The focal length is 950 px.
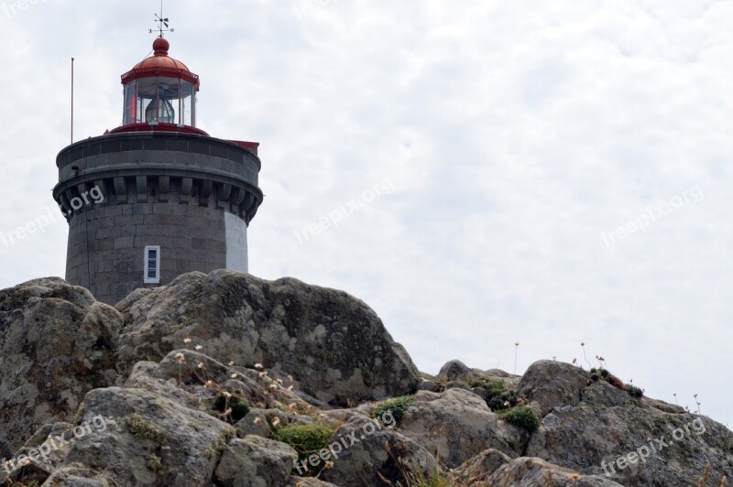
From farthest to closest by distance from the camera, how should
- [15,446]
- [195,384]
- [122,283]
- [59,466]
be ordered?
[122,283]
[15,446]
[195,384]
[59,466]

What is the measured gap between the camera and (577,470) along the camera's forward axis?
15141 millimetres

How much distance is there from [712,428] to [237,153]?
20.1 m

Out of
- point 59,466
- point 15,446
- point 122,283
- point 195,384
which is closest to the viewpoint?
point 59,466

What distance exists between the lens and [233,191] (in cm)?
3222

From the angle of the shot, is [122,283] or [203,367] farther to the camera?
[122,283]

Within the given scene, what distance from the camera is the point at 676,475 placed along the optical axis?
15438mm

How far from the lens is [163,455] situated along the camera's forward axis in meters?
9.84

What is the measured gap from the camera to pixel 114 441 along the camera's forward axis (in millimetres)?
9711

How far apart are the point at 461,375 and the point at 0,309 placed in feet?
27.3

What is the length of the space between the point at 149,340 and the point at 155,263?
14.8m

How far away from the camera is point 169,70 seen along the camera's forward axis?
34.5m

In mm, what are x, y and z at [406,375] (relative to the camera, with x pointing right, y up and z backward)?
(713, -2368, -16922)

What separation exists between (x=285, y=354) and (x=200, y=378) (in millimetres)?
3770

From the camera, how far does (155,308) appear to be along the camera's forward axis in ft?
54.3

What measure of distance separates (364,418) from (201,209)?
2078 centimetres

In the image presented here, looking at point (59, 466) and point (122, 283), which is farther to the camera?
point (122, 283)

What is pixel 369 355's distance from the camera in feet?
55.1

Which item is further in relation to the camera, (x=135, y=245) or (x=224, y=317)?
(x=135, y=245)

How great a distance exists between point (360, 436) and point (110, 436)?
2964 millimetres

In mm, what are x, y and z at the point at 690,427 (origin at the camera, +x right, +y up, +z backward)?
(5686, -3225, -16609)

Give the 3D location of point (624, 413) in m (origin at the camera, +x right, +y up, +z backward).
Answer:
(4.47, -2.95, -16.41)

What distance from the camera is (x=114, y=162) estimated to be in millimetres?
30734
